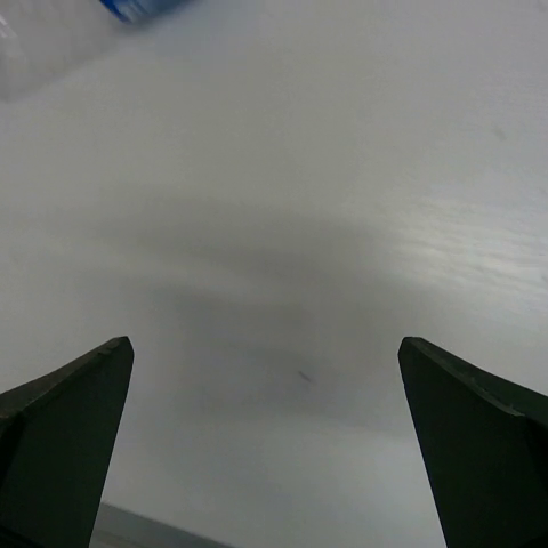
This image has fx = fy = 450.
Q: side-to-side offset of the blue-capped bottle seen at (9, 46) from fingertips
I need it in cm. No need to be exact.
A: left by 17
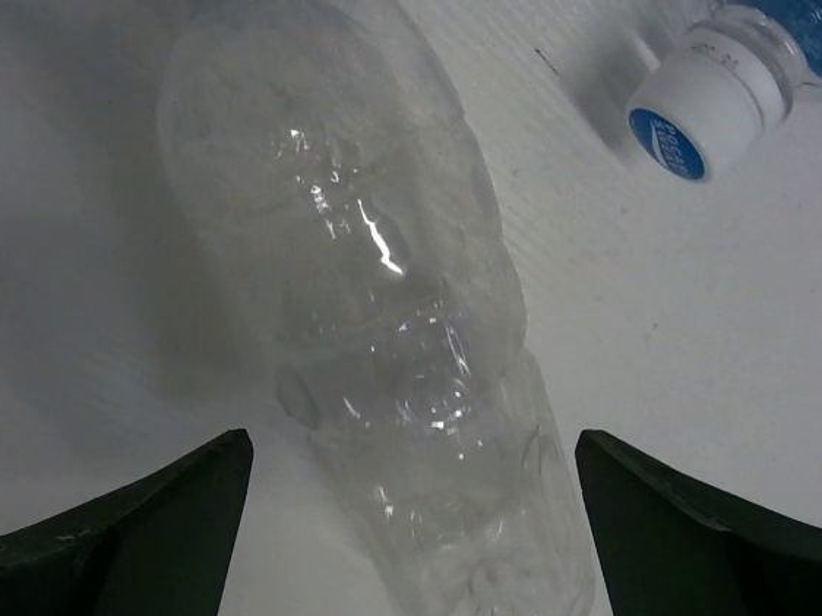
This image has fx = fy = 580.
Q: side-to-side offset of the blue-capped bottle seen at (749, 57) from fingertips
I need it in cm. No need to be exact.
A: right by 8
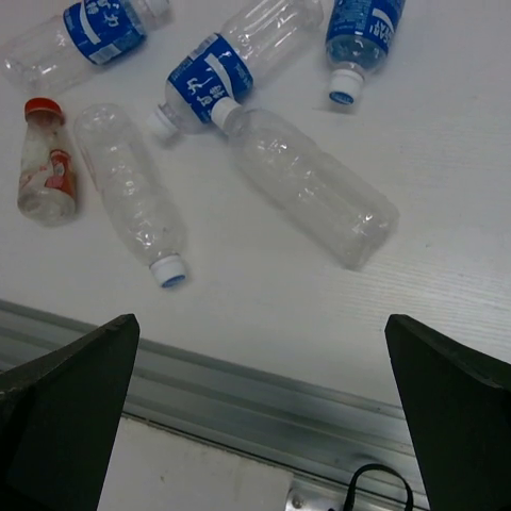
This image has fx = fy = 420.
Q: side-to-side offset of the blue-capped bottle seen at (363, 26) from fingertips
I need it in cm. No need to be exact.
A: right by 9
